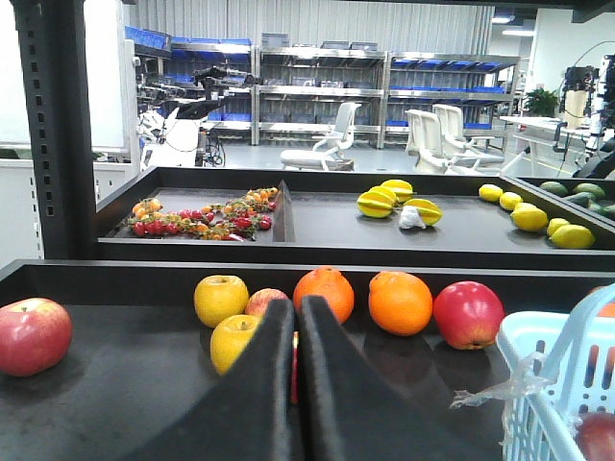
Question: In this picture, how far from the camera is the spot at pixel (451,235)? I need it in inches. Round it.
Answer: Close to 46 in.

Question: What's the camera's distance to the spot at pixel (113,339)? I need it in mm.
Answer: I'd say 664 mm.

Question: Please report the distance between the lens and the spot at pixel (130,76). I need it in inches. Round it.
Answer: Maybe 53 in.

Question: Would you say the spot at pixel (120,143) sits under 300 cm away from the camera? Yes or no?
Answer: yes

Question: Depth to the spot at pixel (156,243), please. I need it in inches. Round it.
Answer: The spot at pixel (156,243) sits about 33 in away.

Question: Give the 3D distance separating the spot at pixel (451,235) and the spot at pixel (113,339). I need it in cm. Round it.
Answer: About 82 cm, straight-line.

